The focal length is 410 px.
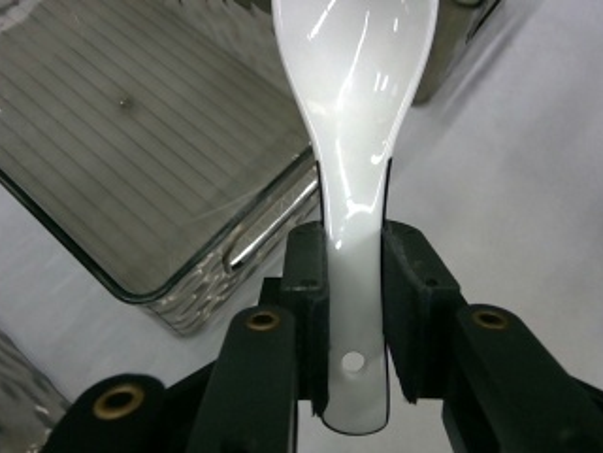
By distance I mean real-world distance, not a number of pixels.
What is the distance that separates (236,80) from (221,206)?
0.09 m

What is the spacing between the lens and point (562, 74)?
11.59 inches

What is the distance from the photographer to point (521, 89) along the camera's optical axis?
285 mm

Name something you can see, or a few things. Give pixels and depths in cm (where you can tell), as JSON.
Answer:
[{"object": "spoon", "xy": [357, 142], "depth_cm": 8.9}, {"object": "smoked clear tray", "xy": [106, 142]}]

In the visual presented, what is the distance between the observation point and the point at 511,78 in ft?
0.95

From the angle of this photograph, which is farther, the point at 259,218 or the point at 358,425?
the point at 259,218

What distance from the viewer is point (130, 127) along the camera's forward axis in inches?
9.61

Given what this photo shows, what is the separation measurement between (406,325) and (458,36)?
20.2 cm

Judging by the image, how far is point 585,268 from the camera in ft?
0.75

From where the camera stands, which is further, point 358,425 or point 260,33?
point 260,33

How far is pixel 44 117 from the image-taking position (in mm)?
242

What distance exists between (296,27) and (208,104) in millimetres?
175

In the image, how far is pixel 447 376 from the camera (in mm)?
70

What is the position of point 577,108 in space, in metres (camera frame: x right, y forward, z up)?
(0.197, 0.282, 0.084)

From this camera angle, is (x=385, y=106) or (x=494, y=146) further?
(x=494, y=146)

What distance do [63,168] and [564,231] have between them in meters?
0.29

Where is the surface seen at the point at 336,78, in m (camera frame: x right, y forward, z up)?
(0.008, 0.090, 0.033)

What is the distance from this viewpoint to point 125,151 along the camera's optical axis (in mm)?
237
